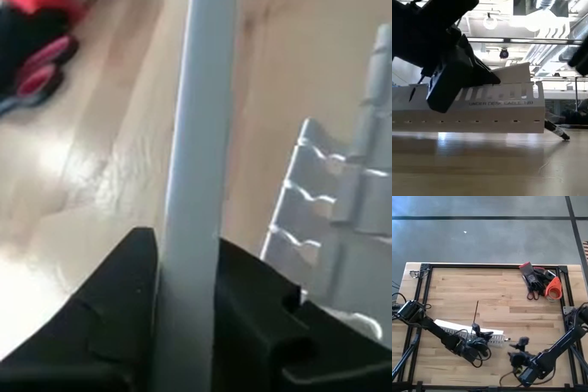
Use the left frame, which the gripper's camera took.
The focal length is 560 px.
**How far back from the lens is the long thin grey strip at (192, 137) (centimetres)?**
9cm.

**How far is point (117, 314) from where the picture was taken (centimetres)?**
7cm.

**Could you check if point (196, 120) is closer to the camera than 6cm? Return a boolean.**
False

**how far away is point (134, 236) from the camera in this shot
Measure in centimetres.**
10cm.

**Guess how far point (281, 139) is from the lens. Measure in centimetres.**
24cm.

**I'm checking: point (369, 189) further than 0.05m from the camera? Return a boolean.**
True

